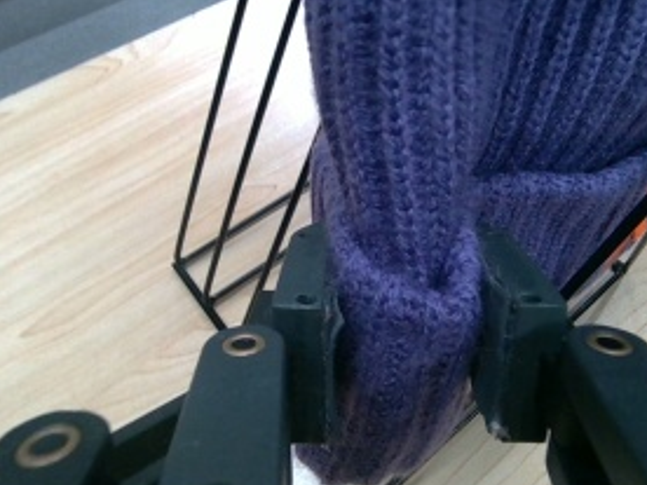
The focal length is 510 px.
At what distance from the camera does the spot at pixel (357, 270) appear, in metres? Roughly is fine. About 0.08 metres from the camera.
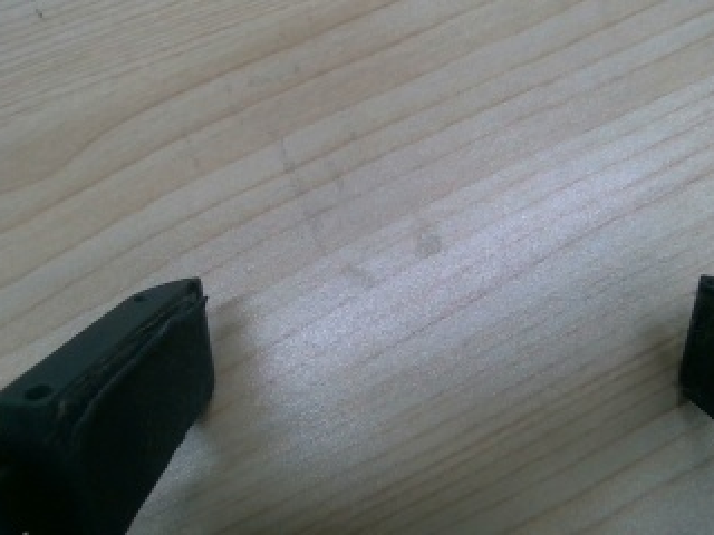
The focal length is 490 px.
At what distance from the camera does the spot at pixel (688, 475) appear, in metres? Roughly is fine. About 0.10 metres from the camera.
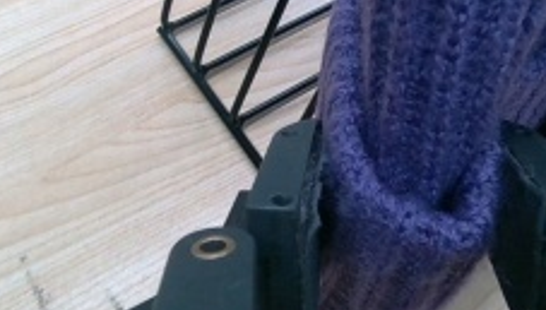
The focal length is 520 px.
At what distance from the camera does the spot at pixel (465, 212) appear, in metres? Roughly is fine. About 0.07 metres from the camera.
